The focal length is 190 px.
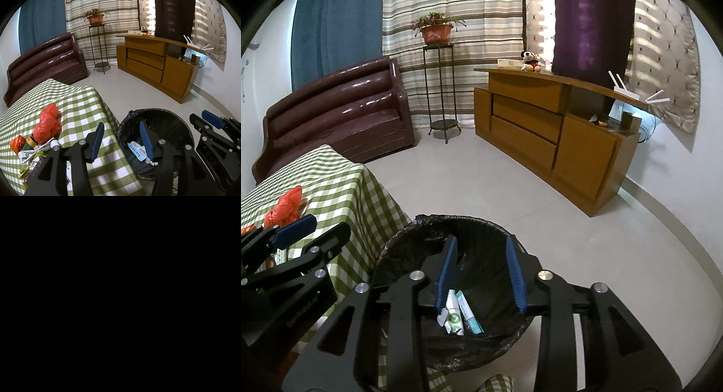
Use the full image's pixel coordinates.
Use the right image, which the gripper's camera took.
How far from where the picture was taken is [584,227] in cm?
89.4

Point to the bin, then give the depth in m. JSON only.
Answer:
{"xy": [458, 219], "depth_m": 0.288}

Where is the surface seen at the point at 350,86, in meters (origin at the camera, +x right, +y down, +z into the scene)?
(-1.429, -1.170, 1.380)

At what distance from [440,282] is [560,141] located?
1024 mm

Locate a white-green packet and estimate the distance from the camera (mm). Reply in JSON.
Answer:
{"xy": [453, 317], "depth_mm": 243}

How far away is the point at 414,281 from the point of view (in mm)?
71

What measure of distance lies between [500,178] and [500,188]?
0.101 meters

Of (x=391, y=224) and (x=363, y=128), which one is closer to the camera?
(x=391, y=224)

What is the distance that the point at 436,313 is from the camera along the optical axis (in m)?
0.063

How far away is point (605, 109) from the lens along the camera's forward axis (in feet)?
3.249

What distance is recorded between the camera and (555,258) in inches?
30.18

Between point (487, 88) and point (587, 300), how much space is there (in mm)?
1641

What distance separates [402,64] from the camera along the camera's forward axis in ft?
5.207

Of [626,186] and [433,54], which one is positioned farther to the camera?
[433,54]

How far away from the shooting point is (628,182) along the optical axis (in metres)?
1.080

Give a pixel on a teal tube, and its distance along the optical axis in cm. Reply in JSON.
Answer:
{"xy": [470, 315], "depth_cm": 25.4}

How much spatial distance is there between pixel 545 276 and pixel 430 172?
1.321m

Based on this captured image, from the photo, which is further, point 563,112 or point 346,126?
point 346,126

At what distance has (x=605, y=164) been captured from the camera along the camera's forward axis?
731 mm

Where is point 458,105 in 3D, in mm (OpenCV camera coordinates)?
(-255, -939, 1779)
